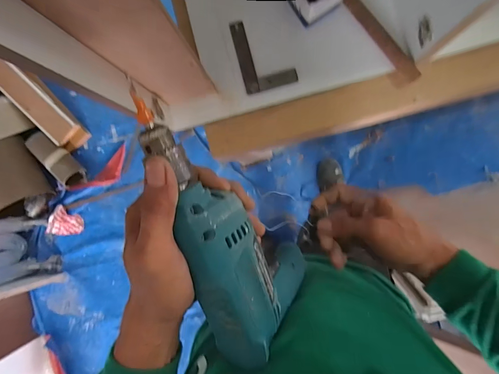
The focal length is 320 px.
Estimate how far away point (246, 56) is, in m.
0.759
